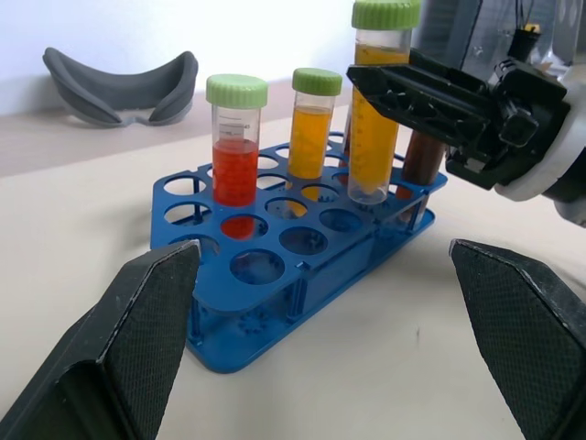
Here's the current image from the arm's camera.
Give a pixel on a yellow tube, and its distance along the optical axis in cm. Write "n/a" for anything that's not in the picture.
(314, 128), 26cm
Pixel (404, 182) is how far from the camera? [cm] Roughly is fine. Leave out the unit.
29
